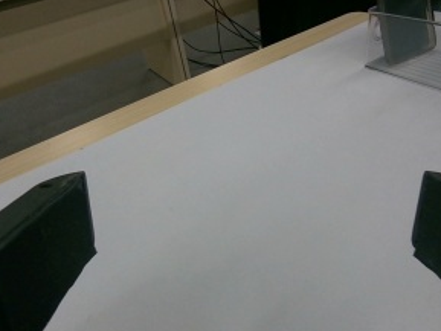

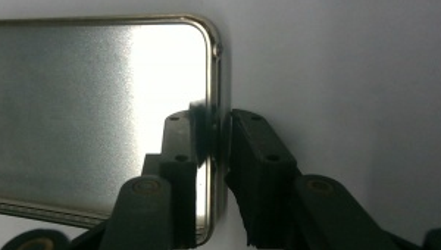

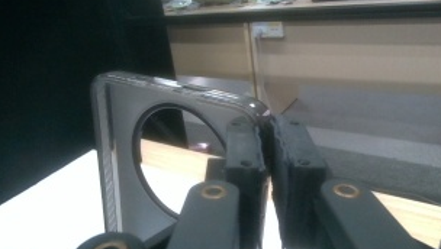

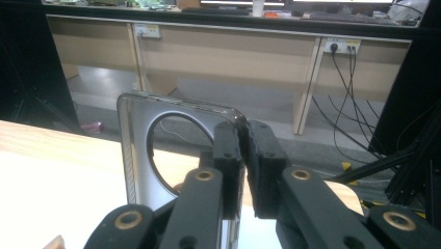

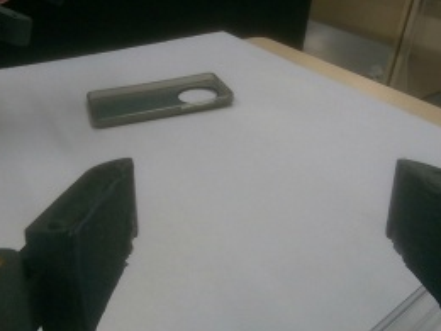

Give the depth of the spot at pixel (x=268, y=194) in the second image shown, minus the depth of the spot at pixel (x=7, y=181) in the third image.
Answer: -115.0 cm
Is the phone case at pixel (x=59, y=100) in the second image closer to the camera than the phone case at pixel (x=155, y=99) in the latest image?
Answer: Yes
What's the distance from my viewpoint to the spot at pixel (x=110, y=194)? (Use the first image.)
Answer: About 32.7 cm
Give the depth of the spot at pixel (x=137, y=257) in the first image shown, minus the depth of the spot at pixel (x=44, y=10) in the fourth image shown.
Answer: -79.8 cm
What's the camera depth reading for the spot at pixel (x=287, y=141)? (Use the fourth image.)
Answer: About 160.3 cm
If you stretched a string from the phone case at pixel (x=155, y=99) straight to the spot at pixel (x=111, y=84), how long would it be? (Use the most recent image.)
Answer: About 7.7 cm
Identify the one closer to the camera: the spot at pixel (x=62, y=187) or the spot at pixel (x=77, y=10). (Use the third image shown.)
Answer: The spot at pixel (x=62, y=187)
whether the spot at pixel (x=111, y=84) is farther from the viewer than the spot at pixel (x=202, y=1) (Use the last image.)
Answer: No
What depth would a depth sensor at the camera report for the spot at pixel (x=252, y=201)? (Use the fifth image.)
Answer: About 30.5 cm
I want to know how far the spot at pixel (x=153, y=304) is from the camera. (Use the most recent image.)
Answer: About 22.8 cm
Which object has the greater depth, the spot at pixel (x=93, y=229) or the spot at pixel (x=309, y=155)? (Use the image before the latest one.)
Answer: The spot at pixel (x=309, y=155)
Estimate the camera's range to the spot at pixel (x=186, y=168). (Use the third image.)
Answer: About 56.7 cm
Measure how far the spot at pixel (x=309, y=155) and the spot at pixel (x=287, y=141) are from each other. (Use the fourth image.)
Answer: About 18.3 cm
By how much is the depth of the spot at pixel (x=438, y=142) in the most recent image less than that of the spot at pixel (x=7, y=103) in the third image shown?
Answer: 81.6 cm
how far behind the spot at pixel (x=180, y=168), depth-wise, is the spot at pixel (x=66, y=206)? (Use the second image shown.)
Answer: About 5.2 cm
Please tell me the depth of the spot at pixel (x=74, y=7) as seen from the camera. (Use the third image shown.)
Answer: About 142.4 cm
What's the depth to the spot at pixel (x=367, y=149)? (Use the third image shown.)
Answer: About 166.7 cm
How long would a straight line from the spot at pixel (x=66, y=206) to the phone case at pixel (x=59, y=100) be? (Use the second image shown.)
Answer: About 4.5 cm
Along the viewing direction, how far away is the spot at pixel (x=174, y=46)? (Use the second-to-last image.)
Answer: About 153.5 cm
